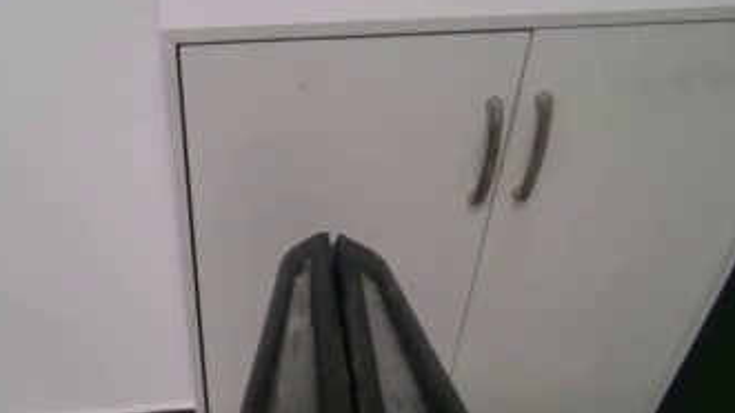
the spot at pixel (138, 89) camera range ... 0.74m.
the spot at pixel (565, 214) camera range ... 0.61m.
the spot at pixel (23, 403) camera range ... 0.94m.
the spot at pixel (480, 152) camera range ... 0.56m.
